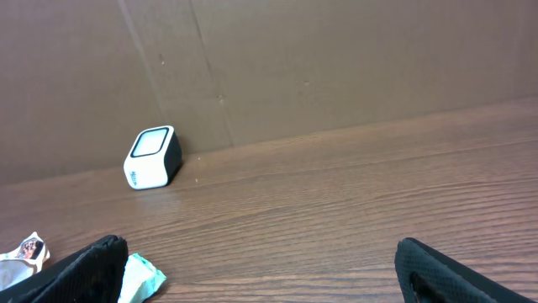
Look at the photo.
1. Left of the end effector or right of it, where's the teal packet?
Left, I think.
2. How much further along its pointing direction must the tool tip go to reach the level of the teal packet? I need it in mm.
144 mm or so.
